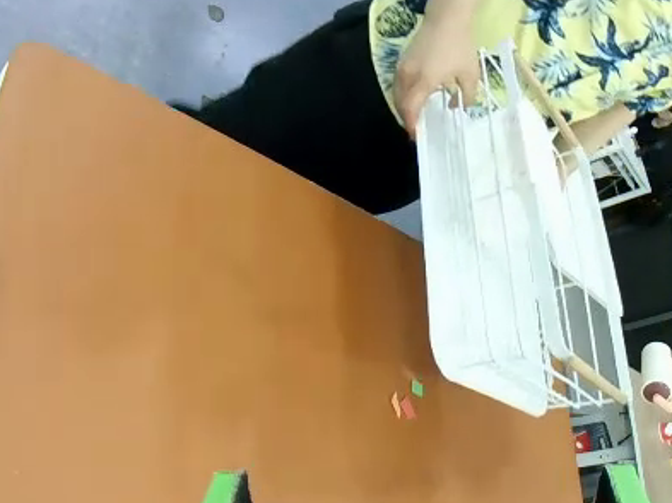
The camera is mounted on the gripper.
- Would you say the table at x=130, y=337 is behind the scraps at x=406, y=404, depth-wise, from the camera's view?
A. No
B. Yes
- A
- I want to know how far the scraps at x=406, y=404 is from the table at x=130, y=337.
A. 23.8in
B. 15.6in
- B
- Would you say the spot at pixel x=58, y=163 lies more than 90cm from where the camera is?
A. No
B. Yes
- A
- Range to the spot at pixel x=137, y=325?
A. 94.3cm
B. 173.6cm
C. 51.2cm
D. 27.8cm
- C
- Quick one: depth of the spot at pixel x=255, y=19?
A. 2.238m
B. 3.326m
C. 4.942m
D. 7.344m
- A
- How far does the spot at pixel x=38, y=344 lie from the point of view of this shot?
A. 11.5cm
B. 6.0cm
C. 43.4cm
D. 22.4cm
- C
